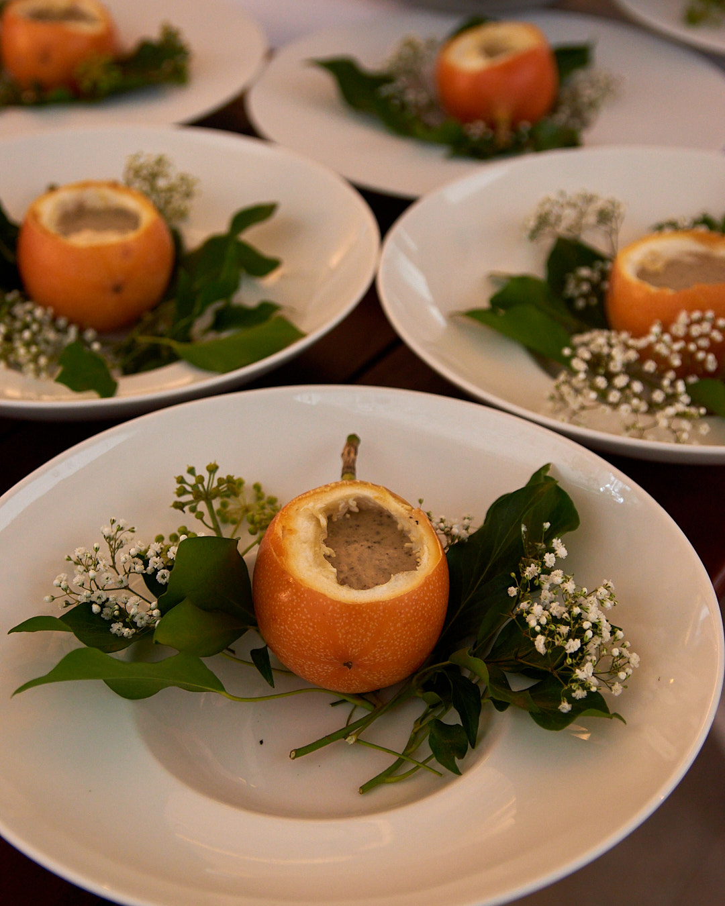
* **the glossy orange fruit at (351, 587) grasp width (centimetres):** 7
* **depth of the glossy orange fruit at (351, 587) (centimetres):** 46
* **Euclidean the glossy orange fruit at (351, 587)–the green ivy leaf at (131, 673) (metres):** 0.08
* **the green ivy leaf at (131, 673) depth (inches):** 17
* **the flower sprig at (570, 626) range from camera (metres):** 0.46
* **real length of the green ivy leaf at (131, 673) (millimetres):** 69
